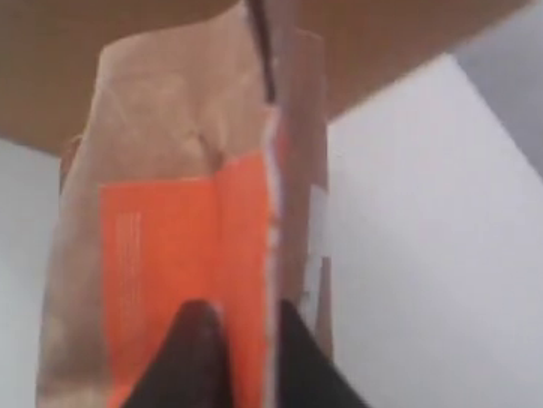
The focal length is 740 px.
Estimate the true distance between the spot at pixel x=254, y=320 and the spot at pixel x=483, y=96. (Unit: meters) 0.739m
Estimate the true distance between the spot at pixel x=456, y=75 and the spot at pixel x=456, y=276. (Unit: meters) 0.203m
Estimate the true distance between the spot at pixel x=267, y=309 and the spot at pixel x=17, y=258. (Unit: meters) 0.369m
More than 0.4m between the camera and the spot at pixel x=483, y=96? Yes
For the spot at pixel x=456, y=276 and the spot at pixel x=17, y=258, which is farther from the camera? The spot at pixel x=456, y=276
